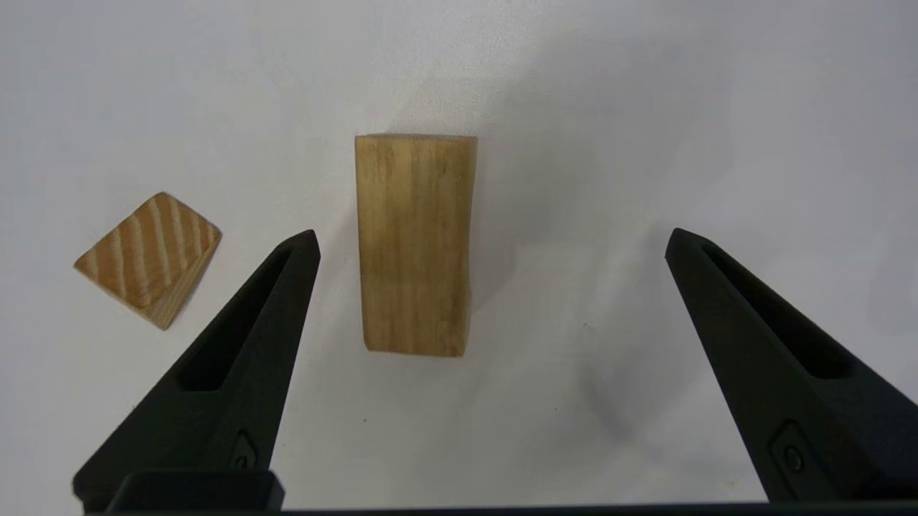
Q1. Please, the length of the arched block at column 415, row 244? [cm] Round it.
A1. around 6 cm

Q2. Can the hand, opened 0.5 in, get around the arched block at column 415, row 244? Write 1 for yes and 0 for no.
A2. 0

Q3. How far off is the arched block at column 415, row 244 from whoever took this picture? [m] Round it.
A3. Somewhere near 0.12 m.

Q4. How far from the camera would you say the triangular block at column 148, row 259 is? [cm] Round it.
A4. The depth is 15 cm.

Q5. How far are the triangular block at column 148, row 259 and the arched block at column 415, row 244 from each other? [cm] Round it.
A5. roughly 9 cm

